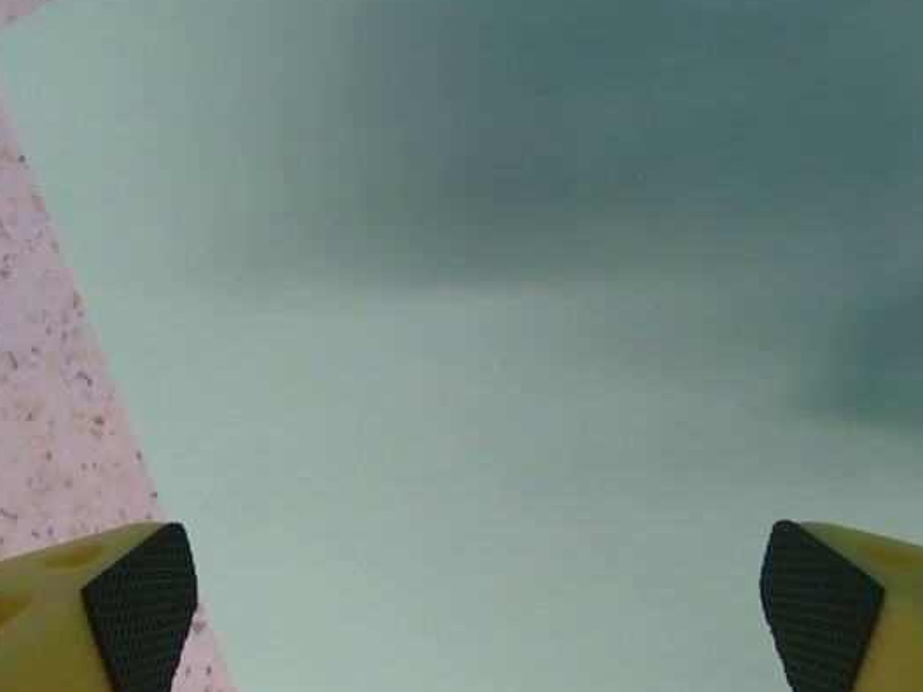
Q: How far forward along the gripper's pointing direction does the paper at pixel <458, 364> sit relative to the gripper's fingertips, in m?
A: Roughly 0.044 m
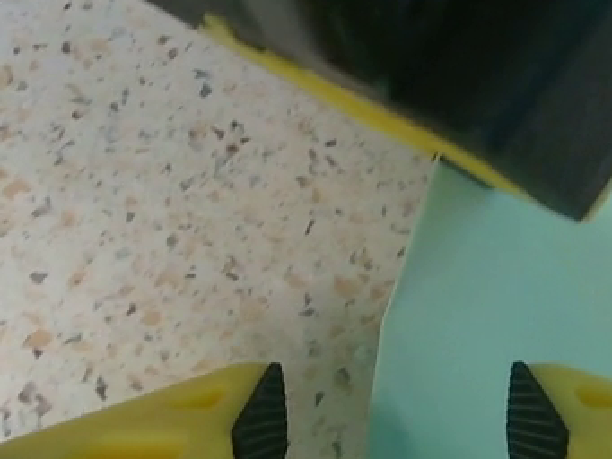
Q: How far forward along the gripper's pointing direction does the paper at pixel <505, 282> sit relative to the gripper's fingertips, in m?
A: Roughly 0.050 m
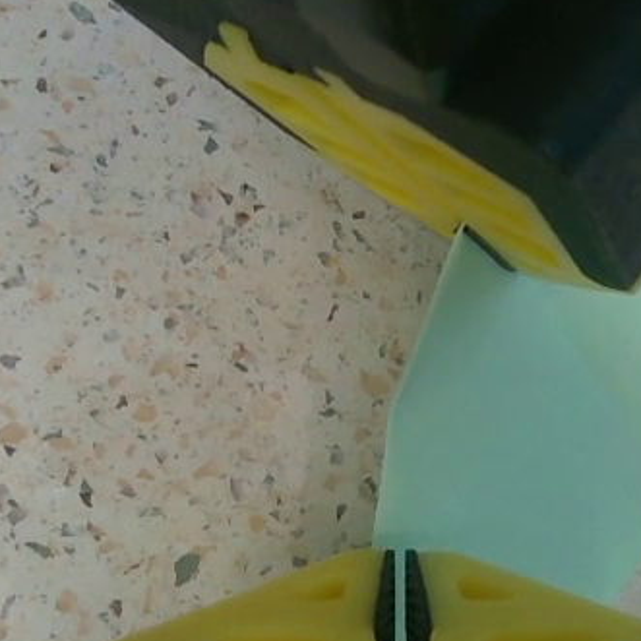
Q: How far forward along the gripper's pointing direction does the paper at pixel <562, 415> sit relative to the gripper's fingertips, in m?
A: Roughly 0.046 m
